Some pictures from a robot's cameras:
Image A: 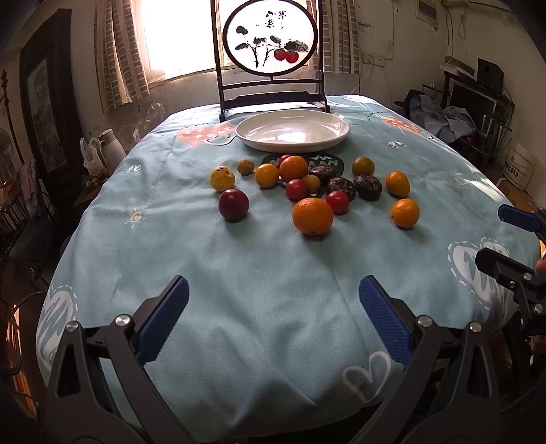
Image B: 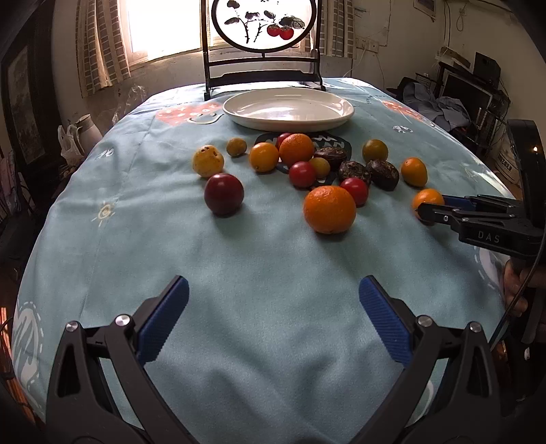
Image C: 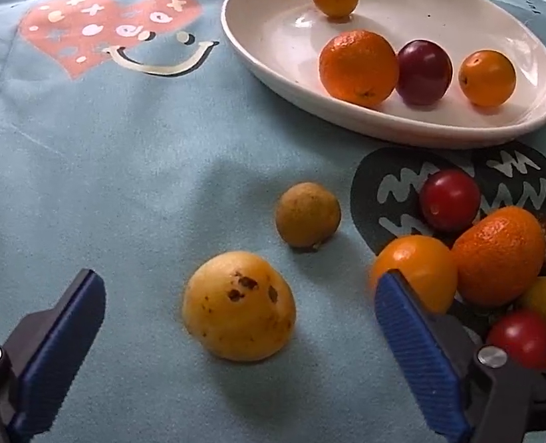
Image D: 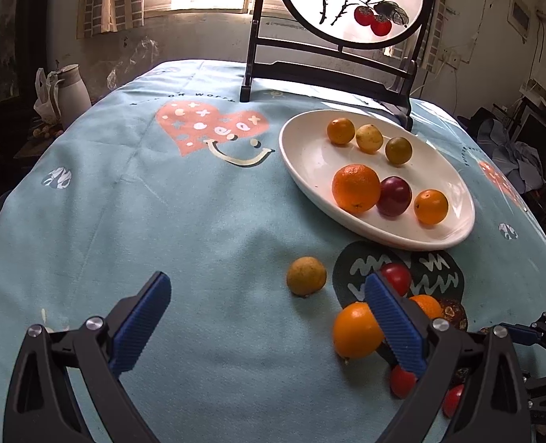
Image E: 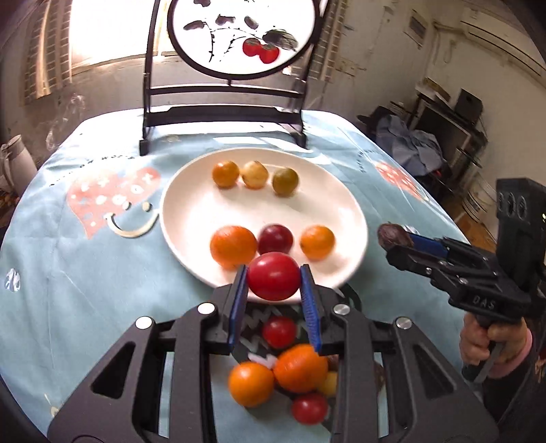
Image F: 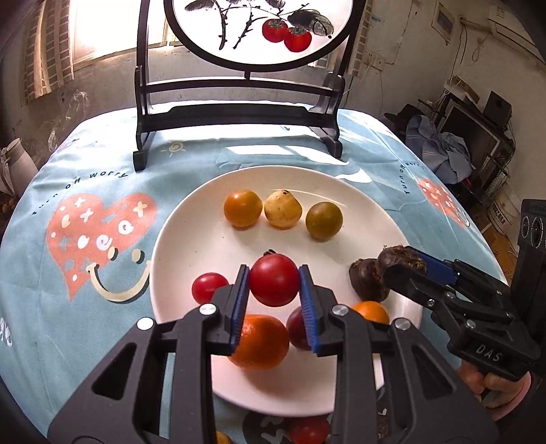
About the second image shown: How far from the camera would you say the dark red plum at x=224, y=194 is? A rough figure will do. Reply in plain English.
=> The range from the camera to the dark red plum at x=224, y=194 is 185 mm.
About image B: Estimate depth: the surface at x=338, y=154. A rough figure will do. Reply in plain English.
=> Along the camera's viewing axis, the surface at x=338, y=154 is 245 mm out.
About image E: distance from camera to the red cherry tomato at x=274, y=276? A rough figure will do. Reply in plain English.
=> The distance between the lens and the red cherry tomato at x=274, y=276 is 106 mm.
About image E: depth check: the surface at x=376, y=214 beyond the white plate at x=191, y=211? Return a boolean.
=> true
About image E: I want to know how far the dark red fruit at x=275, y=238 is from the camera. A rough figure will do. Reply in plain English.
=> The camera's distance to the dark red fruit at x=275, y=238 comes out to 204 mm.
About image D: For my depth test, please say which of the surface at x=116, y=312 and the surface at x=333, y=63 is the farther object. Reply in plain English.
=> Of the surface at x=116, y=312 and the surface at x=333, y=63, the more remote from the camera is the surface at x=333, y=63.
